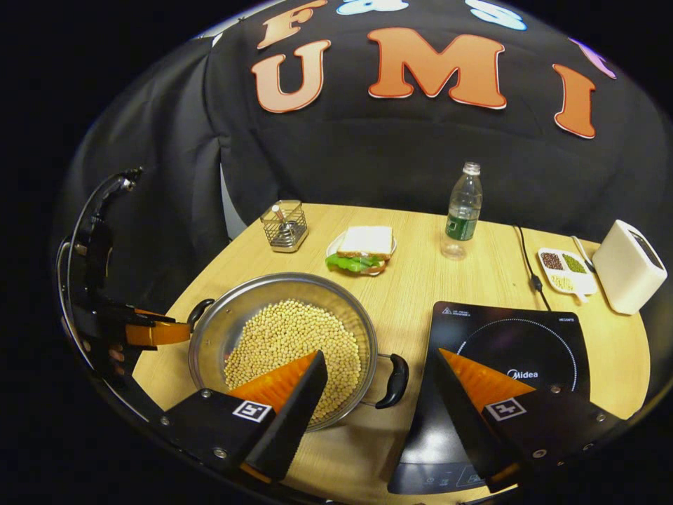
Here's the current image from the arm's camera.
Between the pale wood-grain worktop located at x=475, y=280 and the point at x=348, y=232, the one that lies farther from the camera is the point at x=348, y=232.
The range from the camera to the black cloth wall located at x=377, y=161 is 578 millimetres.
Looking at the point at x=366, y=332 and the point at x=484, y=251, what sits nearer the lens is the point at x=366, y=332.
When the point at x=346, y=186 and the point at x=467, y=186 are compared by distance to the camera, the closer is the point at x=467, y=186.
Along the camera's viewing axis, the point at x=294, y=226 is 516 millimetres out.
